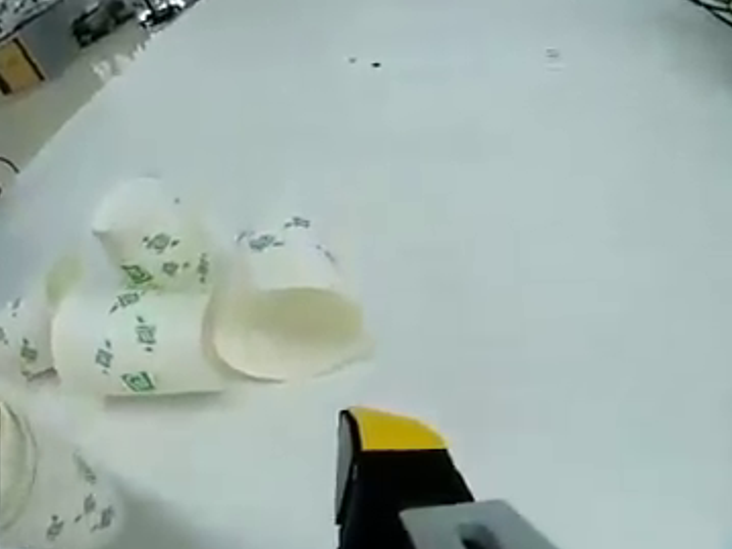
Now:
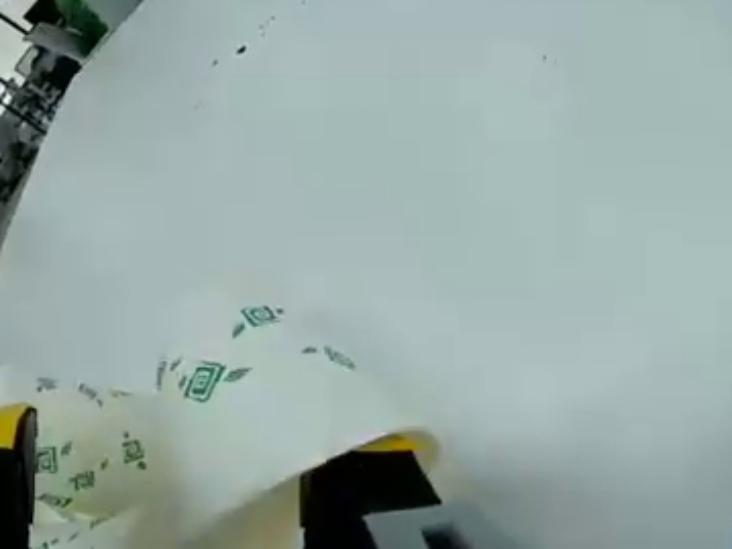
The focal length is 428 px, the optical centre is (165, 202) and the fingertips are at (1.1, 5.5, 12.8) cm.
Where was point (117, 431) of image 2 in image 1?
[199, 248]
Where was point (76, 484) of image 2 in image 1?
[164, 268]
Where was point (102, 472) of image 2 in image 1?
[183, 270]
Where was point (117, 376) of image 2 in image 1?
[195, 217]
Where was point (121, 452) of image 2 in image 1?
[198, 262]
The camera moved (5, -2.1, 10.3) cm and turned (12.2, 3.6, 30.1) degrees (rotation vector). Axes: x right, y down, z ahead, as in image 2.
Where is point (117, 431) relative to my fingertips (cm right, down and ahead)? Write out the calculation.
Match in image 1: (199, 248)
Lens distortion: too large to triangulate
Depth ≈ 15.2 cm
Right of the camera ≈ -1.9 cm
Down from the camera ≈ 9.1 cm
Offset = (right, down, depth) - fingertips = (-1.9, 9.1, 15.2) - (1.1, 5.5, 12.8) = (-3.0, 3.6, 2.4) cm
Is that point where the fingertips would close? no
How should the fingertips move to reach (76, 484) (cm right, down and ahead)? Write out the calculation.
Match in image 1: (164, 268)
Lens distortion: too large to triangulate
Depth ≈ 13.8 cm
Right of the camera ≈ -3.5 cm
Down from the camera ≈ 11.0 cm
Offset = (right, down, depth) - fingertips = (-3.5, 11.0, 13.8) - (1.1, 5.5, 12.8) = (-4.6, 5.5, 1.0) cm
Is that point where the fingertips would close? no
